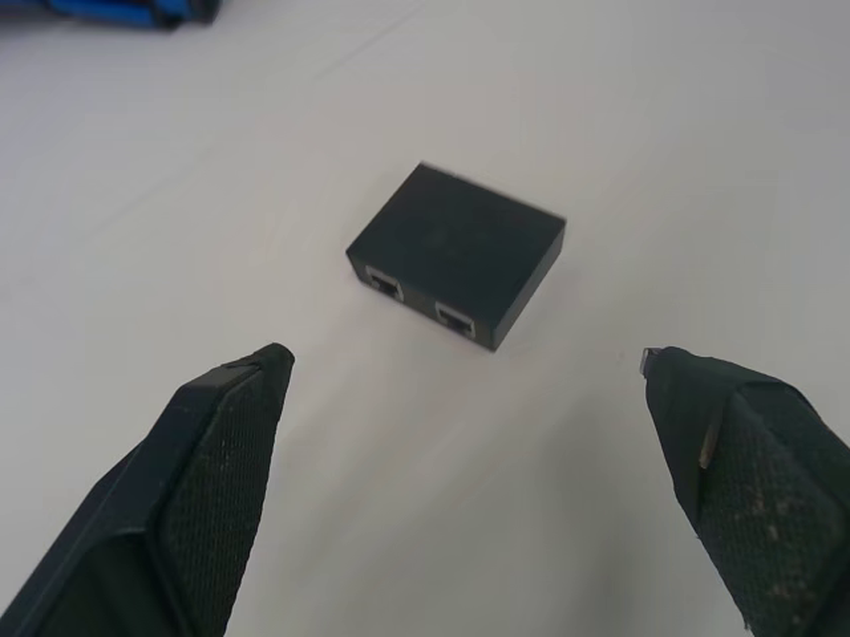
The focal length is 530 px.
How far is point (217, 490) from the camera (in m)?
0.068
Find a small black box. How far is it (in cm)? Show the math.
Position in the image: (453, 248)
Edges: (421, 311), (486, 189)
Size in the image = sqrt((486 - 421)^2 + (311 - 189)^2) = 138 px
Physical size ≈ 4.7 cm
Depth = focal length * physical size / size in the image = 530 * 4.7 / 138 = 18.1 cm
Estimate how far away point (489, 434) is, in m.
0.153
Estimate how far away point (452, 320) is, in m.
0.166
